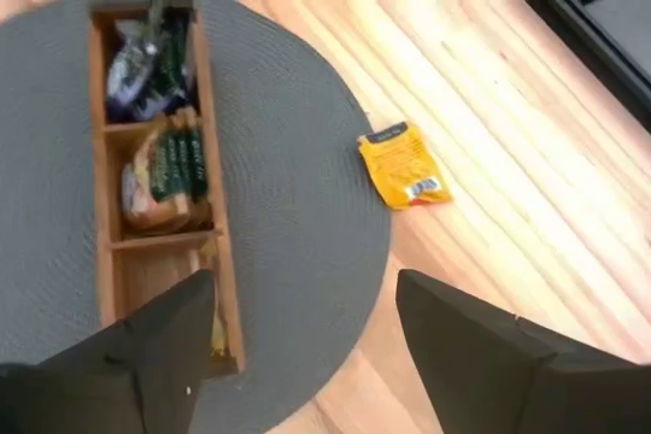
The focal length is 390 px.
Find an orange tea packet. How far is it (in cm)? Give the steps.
Position in the image: (400, 163)
Edges: (384, 130), (420, 204)
Size in pixels = sqrt((420 - 384)^2 + (204 - 130)^2) = 82 px
Actual size ≈ 6.6 cm
Distance = focal length * actual size / size in pixels = 390 * 6.6 / 82 = 31.4 cm
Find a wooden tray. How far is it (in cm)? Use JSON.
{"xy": [144, 263], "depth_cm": 27.1}
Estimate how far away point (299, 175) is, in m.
0.310
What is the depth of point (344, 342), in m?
0.283
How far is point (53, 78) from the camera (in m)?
0.306
